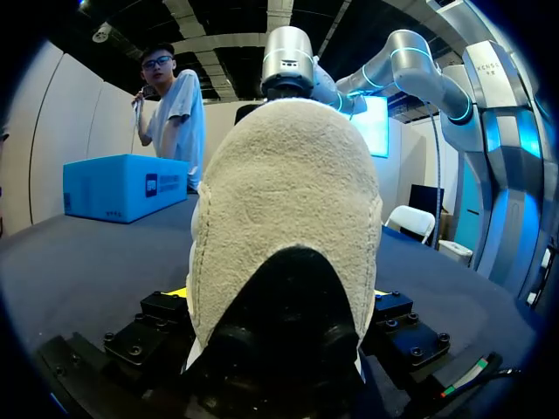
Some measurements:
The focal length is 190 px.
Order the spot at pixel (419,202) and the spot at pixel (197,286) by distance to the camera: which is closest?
The spot at pixel (197,286).
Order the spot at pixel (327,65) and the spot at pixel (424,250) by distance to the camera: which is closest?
The spot at pixel (424,250).
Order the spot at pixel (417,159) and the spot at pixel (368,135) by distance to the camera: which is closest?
The spot at pixel (368,135).
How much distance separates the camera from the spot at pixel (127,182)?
0.27 m.
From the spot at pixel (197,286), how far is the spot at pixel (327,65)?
4.28 m.
